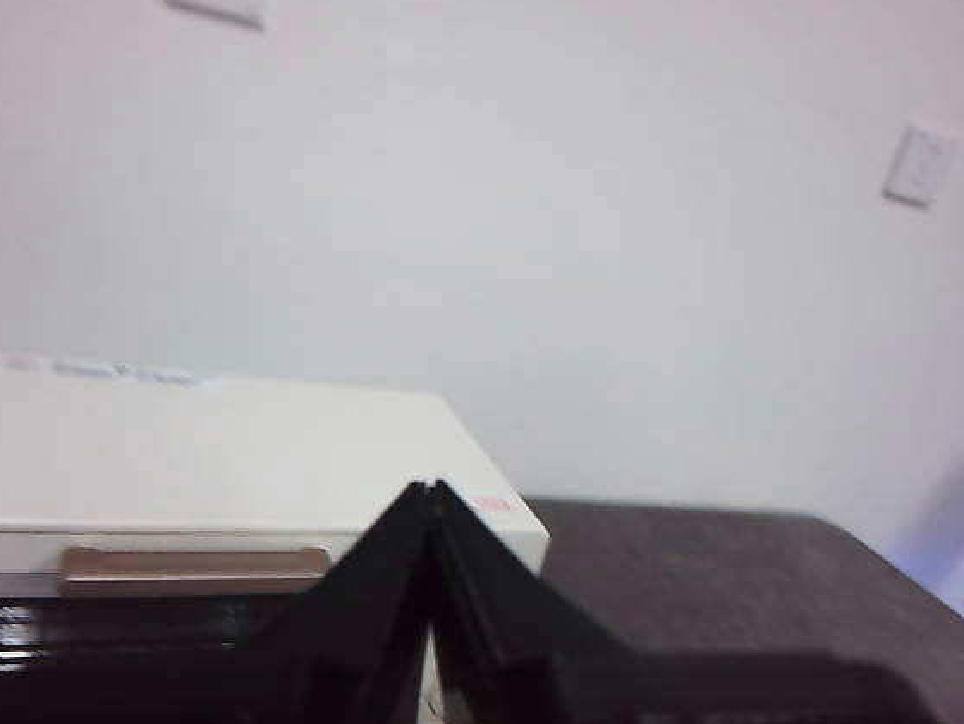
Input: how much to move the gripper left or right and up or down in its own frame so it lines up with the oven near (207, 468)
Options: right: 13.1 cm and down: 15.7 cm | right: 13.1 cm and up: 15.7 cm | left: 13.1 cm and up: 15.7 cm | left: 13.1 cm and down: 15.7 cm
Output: left: 13.1 cm and down: 15.7 cm
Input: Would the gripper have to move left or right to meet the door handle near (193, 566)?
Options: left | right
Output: left
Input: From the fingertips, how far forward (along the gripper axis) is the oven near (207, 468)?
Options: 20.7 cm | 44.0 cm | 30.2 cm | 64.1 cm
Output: 30.2 cm
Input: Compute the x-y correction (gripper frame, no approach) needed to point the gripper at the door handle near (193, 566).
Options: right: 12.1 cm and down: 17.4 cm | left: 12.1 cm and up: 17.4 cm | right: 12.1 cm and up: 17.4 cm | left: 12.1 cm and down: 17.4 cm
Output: left: 12.1 cm and down: 17.4 cm
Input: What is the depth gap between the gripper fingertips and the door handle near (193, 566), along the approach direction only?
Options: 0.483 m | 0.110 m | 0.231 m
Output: 0.231 m
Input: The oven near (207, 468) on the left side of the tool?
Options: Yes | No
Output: Yes
